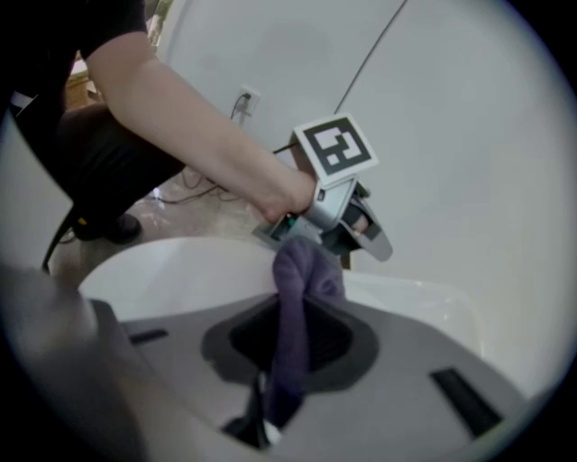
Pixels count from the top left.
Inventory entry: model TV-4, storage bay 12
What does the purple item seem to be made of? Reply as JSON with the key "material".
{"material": "fabric"}
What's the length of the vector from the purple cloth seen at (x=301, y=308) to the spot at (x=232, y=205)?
65.5 centimetres.
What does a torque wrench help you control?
It helps you control how tightly a bolt or nut is turned.
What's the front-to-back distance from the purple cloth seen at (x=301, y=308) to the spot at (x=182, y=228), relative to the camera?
38.1 centimetres.
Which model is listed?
TV-4
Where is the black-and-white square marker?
The marker is on a white panel next to the person's hand.
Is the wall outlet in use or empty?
In use, with a cord plugged in
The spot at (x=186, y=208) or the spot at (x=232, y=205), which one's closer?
The spot at (x=186, y=208).
